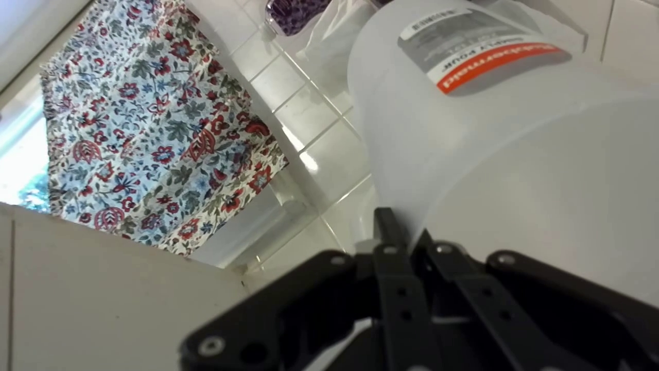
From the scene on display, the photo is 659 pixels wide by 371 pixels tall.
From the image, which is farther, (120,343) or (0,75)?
(0,75)

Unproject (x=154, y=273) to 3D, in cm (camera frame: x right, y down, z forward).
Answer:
(-18.1, 8.9, 38.5)

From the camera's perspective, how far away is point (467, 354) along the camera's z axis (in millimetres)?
85

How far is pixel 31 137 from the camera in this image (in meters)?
1.328

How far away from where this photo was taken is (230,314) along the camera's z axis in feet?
0.311

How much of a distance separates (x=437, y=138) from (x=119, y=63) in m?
1.022

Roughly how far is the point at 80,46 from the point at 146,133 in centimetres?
56.3

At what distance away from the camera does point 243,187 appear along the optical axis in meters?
0.554

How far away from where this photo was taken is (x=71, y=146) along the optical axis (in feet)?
2.692

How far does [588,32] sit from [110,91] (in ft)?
2.759

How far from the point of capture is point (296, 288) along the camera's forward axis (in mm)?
104

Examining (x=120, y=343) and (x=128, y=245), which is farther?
(x=128, y=245)

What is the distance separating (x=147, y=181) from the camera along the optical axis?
677 mm

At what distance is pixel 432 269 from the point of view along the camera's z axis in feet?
0.401

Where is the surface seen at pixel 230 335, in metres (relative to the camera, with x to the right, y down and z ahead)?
(-0.023, 0.035, 0.088)

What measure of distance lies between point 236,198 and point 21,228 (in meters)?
0.274

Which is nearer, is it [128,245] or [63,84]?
[128,245]

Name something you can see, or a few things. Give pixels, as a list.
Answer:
- translucent white plastic container (478, 124)
